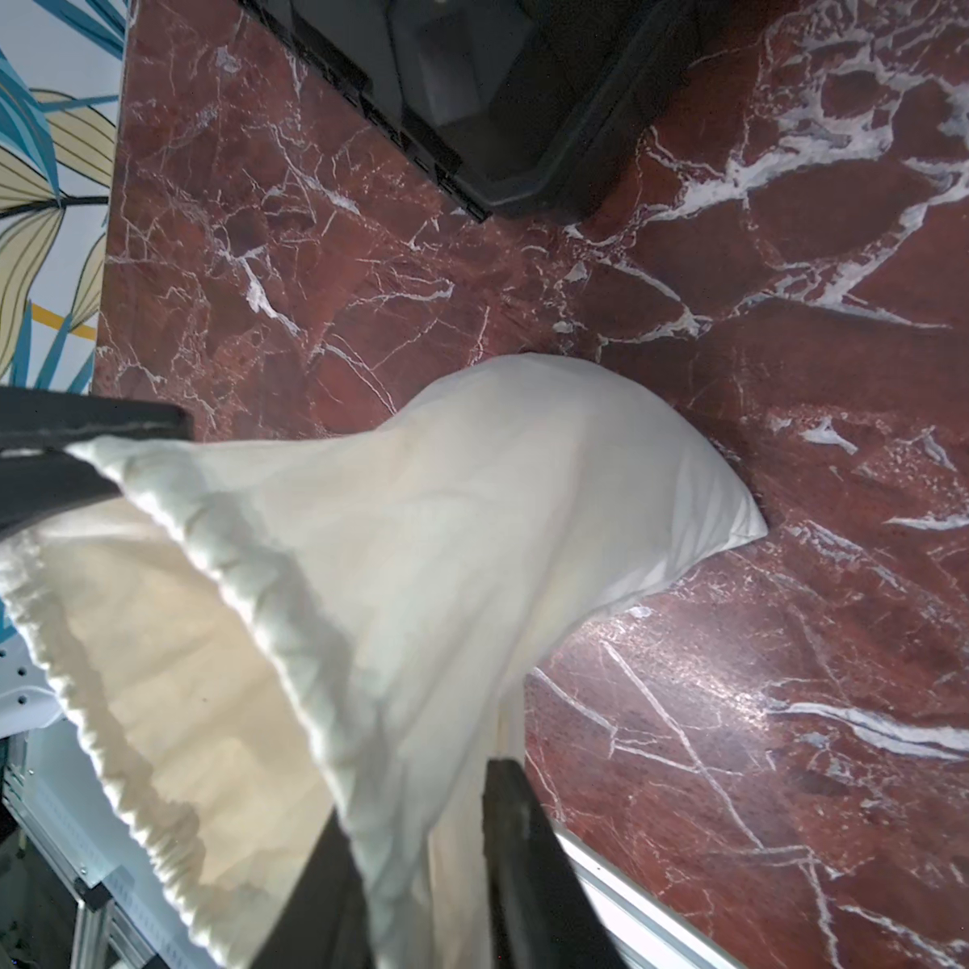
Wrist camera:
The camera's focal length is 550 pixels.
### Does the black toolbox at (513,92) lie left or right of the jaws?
Right, I think.

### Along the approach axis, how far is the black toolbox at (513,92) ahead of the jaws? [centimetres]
About 17.2 cm.

